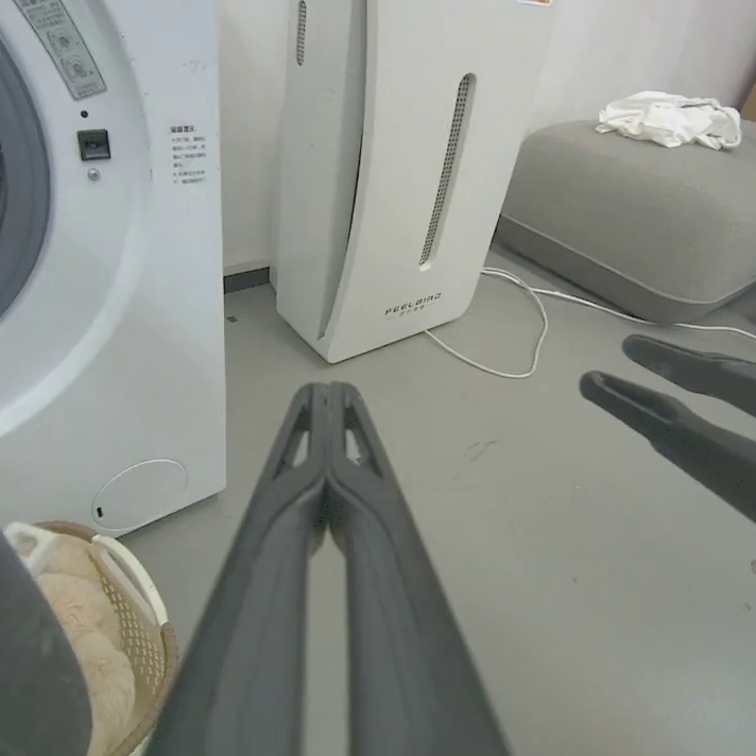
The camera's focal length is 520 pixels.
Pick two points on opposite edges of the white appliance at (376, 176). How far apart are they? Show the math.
Actual span ≈ 40.2 cm
Endpoints: (280, 171), (507, 184)
Span in the image = √((507 − 280)² + (184 − 171)²) = 227 px
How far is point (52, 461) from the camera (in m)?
0.51
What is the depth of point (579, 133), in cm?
131.6
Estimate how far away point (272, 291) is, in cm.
118.3
